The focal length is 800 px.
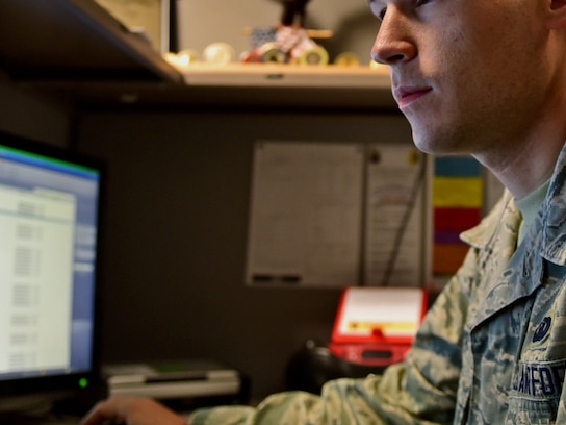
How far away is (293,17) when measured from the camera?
57.2 inches

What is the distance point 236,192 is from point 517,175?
0.70m

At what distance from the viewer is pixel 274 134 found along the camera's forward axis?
1.47 m

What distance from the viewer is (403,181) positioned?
4.72ft

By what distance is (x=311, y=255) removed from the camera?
1445mm

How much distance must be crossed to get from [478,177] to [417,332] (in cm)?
47

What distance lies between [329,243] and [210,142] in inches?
11.3

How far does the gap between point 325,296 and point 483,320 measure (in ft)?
2.05

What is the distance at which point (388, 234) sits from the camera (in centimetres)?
143

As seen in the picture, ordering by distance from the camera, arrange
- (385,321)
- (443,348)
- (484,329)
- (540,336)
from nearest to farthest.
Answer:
(540,336), (484,329), (443,348), (385,321)

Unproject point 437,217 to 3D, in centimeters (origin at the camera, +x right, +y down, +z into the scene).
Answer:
(27, 1, 143)

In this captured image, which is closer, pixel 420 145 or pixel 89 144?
pixel 420 145

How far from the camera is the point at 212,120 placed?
148 cm

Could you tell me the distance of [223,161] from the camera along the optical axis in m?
1.48

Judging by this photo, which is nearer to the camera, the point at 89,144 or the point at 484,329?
the point at 484,329

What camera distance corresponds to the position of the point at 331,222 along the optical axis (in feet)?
4.75

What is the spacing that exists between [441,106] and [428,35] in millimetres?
74

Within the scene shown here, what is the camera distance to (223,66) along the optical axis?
130 centimetres

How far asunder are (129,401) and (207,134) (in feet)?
1.96

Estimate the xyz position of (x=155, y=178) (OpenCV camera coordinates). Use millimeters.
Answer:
(-237, -63, 1495)

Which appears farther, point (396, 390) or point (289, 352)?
point (289, 352)

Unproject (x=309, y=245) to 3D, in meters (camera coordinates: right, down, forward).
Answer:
(0.05, 0.06, 1.45)

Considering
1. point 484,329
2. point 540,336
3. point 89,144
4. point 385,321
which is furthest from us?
point 89,144
